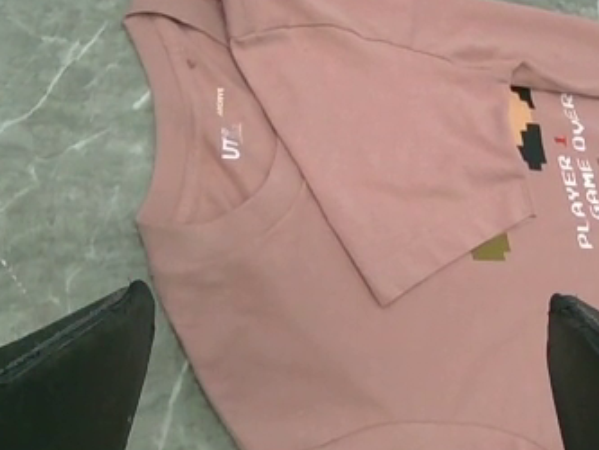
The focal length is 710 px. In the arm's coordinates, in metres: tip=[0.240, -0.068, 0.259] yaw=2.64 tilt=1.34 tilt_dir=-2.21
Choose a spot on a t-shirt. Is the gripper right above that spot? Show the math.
T-shirt: pixel (396, 162)
Going straight down, the gripper lands at: (124, 435)
Error right in the image ≈ 0.151 m
Error up in the image ≈ 0.191 m
Image right, in the arm's axes = (cos(yaw), sin(yaw)) = (cos(2.64), sin(2.64)) = (-0.877, 0.481)
Image up, in the arm's axes = (-sin(yaw), cos(yaw)) = (-0.481, -0.877)
Move = error right × image right + error up × image up = 0.151 × (-0.877, 0.481) + 0.191 × (-0.481, -0.877) = (-0.224, -0.095) m
Goal = tip + move = (0.240, -0.068) + (-0.224, -0.095) = (0.016, -0.163) m
Length of the move = √((-0.224)² + (-0.095)²) = 0.243 m
Lined up (within 0.02 m)? 0.243 ≥ 0.02, so no
